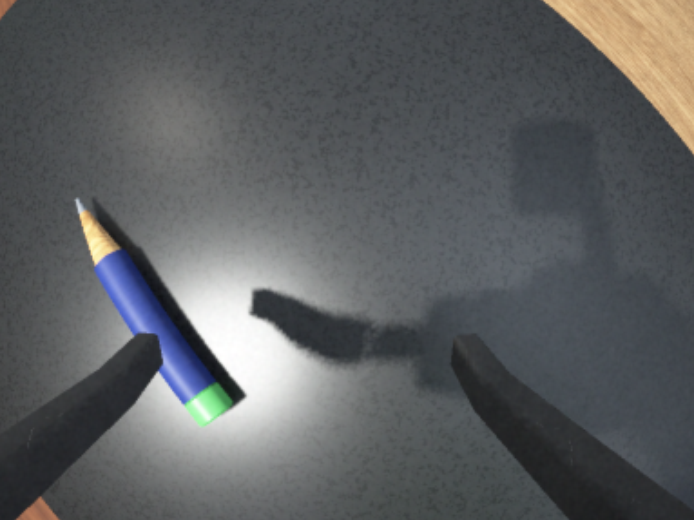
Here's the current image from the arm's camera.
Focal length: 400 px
How far must I push the gripper forward so the fingertips line up with the marker? Give it in inches. Tell me briefly. About 1.7 inches along the axis.
What's the camera's distance to pixel (343, 283)? Give it in inches. Tell me briefly. 6.8 inches from the camera.
Compute the x-y correction (end-effector frame, no approach) needed to point the gripper at pixel (187, 127). Give it in inches. Tell me briefly. That's 2.5 inches left and 2.8 inches up.
how far is the marker off the gripper centerline, left or right? Give it in inches. Tell me briefly. Should be 2.7 inches left.
Say whether the arm needs to shift left or right to align with pixel (343, 283). Tell me briefly. Right.
